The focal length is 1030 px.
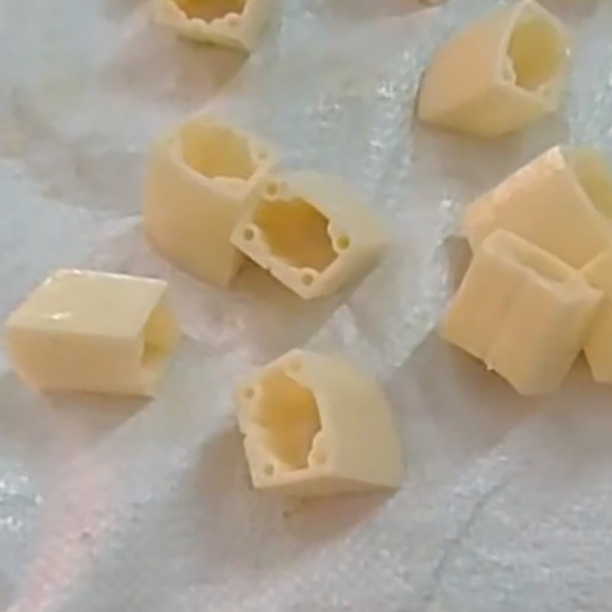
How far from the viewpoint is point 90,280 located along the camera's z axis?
0.291 metres

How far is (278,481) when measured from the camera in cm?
27.5

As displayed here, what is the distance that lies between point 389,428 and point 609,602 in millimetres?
77

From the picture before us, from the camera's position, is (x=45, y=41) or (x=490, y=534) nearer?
(x=490, y=534)

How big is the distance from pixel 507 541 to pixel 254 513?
0.239ft

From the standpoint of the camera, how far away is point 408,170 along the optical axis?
34.9cm

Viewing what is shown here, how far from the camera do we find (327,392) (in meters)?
0.283

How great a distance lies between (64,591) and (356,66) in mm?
202

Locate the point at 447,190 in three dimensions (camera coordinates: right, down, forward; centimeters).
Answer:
(4.7, -3.9, 34.7)

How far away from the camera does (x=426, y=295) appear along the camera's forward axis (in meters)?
0.327

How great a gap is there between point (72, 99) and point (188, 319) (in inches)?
3.68

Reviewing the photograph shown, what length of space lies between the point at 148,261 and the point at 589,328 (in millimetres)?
137

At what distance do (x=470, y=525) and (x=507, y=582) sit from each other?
0.060 feet

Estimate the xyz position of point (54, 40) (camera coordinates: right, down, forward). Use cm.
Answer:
(-9.0, -9.5, 36.6)

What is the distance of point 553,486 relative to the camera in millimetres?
303

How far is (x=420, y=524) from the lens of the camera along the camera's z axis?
0.297m

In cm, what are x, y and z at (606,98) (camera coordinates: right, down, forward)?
(10.4, -7.2, 36.3)

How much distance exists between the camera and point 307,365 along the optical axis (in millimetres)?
283

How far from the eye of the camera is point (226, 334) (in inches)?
12.50
